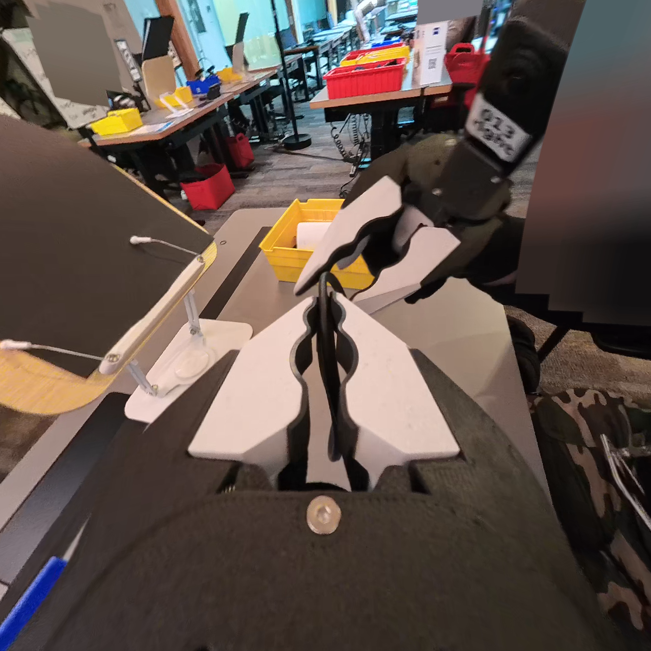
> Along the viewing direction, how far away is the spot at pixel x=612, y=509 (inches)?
It's roughly 12.9 in from the lens.
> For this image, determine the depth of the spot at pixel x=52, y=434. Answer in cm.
About 46.5 cm.
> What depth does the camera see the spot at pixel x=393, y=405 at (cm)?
Around 7.5 cm.
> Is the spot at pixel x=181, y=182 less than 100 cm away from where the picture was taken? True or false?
false
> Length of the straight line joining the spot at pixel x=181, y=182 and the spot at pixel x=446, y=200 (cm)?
roughly 294.5 cm
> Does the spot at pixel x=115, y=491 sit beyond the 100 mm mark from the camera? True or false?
false
